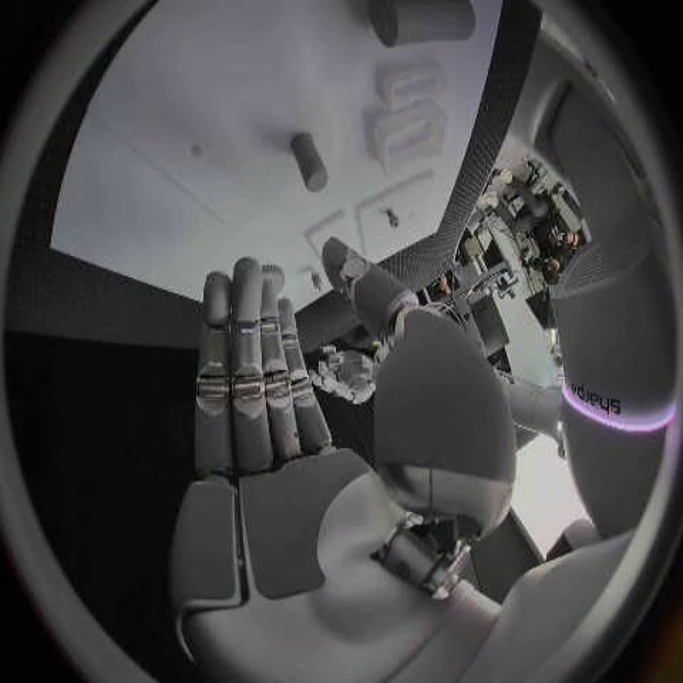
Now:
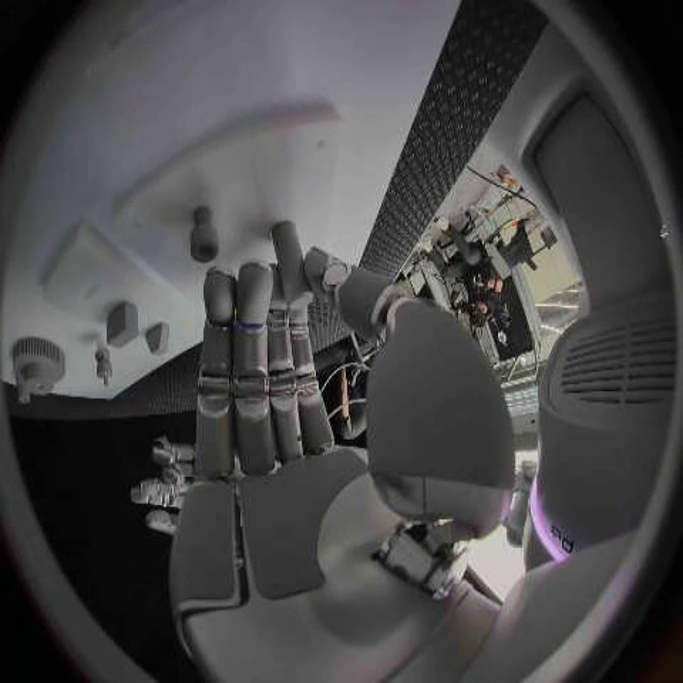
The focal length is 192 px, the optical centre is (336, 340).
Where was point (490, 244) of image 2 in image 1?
[556, 194]
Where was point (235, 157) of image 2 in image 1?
[402, 190]
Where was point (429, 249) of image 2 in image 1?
[495, 204]
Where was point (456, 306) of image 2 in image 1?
[527, 263]
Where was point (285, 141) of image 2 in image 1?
[417, 183]
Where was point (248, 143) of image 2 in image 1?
[406, 186]
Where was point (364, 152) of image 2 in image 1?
[443, 179]
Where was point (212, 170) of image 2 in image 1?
[394, 195]
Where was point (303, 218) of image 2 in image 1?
[418, 208]
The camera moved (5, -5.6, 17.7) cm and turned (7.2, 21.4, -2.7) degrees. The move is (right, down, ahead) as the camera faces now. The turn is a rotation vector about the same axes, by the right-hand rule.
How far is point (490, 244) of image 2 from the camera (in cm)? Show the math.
Same point in image 1: (556, 194)
Lens distortion: too large to triangulate
Depth ~ 163.7 cm
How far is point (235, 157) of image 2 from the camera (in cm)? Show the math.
Same point in image 1: (402, 190)
Lens distortion: too large to triangulate
Depth ~ 6.3 cm
